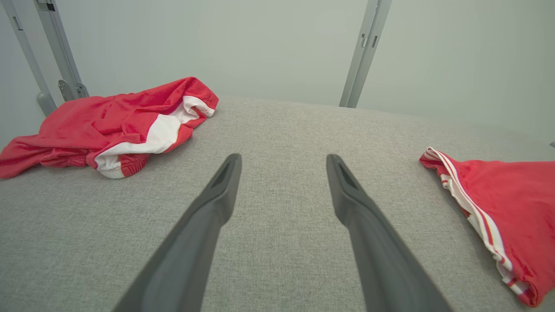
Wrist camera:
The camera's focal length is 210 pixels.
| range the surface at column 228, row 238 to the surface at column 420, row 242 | 7 inches |
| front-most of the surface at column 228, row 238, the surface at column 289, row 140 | The surface at column 228, row 238 |
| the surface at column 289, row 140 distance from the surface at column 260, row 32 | 17 inches |
